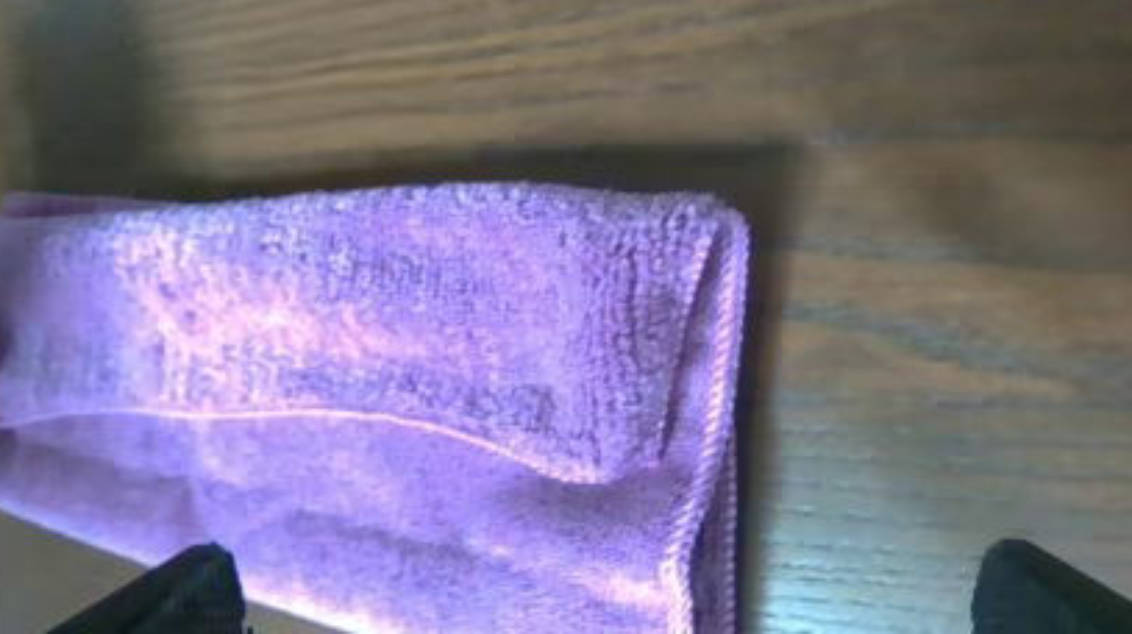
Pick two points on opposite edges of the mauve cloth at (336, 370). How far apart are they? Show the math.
Physical size ≈ 11.1 cm
Opposite edges: (321, 621), (348, 193)
Size in pixels = √((348 - 321)² + (621 - 193)²) = 429 px
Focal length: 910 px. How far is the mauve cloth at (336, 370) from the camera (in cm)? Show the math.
Distance from the camera = focal length × physical size / size in pixels = 910 × 11.1 / 429 = 23.5 cm
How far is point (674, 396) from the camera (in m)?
0.189
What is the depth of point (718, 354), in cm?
18.5
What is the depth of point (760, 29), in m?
0.202
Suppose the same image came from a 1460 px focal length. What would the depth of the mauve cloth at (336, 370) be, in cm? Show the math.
Distance from the camera = focal length × physical size / size in pixels = 1460 × 11.1 / 429 = 37.8 cm
